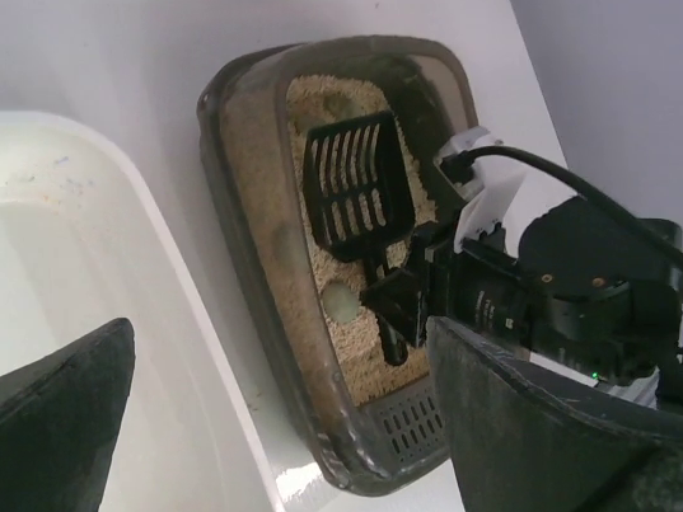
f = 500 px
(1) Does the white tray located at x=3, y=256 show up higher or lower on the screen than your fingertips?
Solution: Higher.
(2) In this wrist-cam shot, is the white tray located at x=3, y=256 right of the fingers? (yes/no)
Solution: No.
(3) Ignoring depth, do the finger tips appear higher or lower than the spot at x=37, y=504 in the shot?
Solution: Higher.
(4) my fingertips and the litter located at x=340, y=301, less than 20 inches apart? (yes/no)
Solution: Yes.
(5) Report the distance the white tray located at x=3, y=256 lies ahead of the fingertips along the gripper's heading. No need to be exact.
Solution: Approx. 5 inches.
